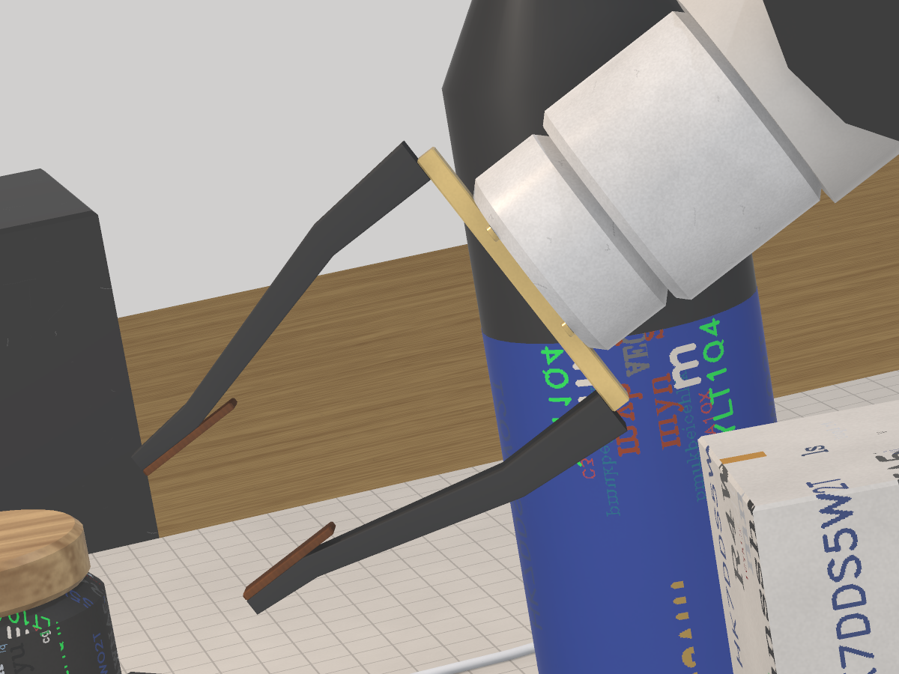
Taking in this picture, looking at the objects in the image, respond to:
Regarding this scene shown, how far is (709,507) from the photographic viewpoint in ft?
2.284

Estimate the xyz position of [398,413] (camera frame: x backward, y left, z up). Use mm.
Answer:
(-4471, 69, -104)

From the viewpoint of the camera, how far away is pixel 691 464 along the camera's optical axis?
1.015 meters

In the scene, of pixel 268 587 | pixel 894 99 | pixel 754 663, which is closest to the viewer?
pixel 754 663

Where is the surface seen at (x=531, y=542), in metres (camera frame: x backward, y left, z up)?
(-1.042, -0.026, -0.065)

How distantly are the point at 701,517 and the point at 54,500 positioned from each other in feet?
5.764

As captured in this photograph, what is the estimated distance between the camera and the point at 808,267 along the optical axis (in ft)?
16.273

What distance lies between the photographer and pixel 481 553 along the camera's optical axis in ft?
4.479

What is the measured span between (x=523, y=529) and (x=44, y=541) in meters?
0.194

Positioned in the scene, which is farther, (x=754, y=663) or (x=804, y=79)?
(x=804, y=79)

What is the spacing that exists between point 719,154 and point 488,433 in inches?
132.88

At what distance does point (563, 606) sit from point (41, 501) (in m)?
1.729

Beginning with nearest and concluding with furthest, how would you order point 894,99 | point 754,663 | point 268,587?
1. point 754,663
2. point 894,99
3. point 268,587

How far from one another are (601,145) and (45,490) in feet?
6.097

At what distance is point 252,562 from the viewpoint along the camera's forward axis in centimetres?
141.0

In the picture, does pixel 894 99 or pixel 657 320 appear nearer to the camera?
pixel 894 99

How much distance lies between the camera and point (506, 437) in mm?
1041

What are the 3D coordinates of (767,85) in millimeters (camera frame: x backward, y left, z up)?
(-901, -87, 68)

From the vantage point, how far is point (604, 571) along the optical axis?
40.29 inches

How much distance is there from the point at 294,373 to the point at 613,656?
3810mm

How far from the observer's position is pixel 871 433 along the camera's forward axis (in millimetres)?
675

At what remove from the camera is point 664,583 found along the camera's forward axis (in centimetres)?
102.0

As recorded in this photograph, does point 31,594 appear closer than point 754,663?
No
